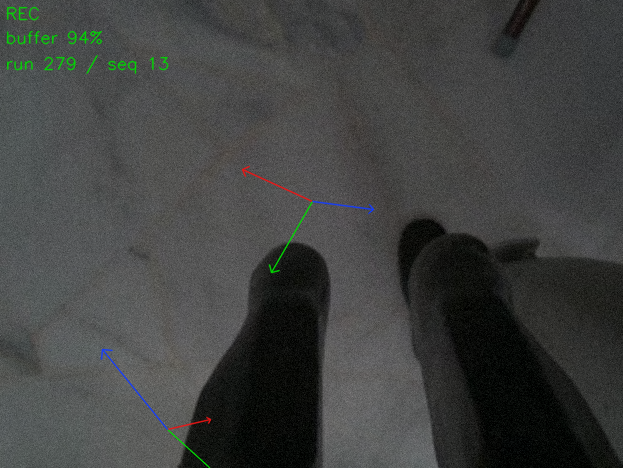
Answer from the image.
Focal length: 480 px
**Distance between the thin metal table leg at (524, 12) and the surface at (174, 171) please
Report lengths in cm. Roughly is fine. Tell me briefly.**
That's roughly 46 centimeters.

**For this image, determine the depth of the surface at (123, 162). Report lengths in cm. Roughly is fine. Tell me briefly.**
63 centimeters.

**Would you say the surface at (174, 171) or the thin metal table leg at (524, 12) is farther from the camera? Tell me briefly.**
It would be the surface at (174, 171).

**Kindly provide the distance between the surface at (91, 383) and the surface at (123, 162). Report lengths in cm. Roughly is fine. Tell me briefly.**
Best guess: 30 centimeters.

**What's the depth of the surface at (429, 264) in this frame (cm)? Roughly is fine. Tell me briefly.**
Close to 9 centimeters.

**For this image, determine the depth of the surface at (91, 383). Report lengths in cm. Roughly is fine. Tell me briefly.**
Around 66 centimeters.

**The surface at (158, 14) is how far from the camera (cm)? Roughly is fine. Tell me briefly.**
Approximately 62 centimeters.

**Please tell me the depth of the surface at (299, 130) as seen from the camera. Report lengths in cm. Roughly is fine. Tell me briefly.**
It's about 61 centimeters away.

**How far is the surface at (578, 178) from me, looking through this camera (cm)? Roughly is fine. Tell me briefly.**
The camera is 57 centimeters from the surface at (578, 178).

